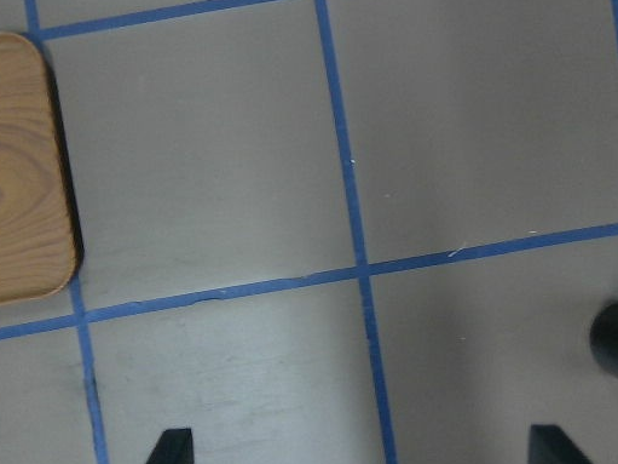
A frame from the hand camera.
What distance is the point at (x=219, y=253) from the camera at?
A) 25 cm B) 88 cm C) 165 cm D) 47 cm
D) 47 cm

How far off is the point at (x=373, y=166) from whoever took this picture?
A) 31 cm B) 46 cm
B) 46 cm

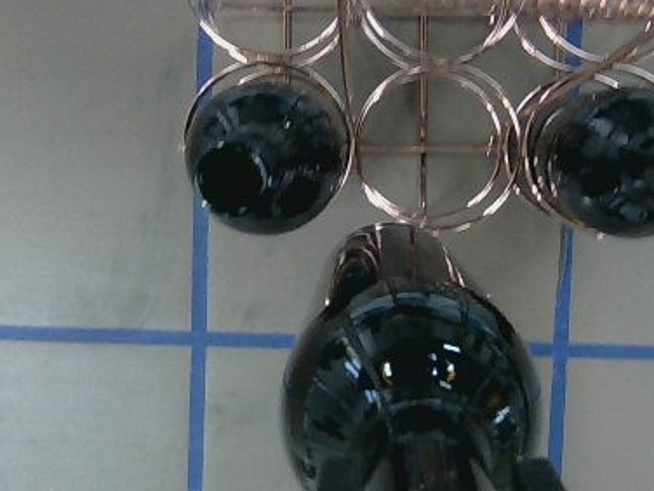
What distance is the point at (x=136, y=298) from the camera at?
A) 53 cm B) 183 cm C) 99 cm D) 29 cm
A) 53 cm

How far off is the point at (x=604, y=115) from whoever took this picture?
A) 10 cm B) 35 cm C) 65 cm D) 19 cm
B) 35 cm

